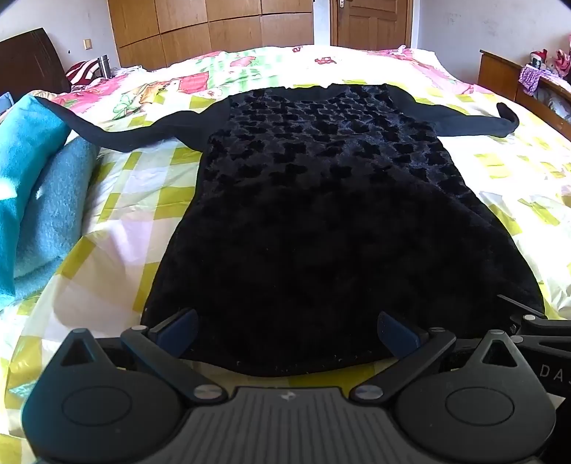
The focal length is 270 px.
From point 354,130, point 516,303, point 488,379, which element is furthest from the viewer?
point 354,130

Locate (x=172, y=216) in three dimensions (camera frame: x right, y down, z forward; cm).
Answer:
(-11.5, -1.7, 26.4)

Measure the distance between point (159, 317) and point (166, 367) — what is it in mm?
100

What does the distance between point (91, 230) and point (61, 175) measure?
8.6 centimetres

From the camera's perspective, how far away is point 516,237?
0.21m

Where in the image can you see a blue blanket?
(32, 183)

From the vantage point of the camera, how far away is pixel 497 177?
28.8cm

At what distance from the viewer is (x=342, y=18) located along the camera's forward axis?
2.02 m

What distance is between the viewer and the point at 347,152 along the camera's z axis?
0.32m

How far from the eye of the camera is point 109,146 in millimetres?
333

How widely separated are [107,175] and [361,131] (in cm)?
37.9

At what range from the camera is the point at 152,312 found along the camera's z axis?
15.6cm

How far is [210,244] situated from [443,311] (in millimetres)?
184

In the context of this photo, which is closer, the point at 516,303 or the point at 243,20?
the point at 516,303

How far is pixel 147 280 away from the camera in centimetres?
20.8

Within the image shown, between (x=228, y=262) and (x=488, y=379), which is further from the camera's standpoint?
(x=228, y=262)

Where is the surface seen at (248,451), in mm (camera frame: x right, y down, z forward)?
(-7, 42, 40)

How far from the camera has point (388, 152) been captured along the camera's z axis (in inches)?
12.54
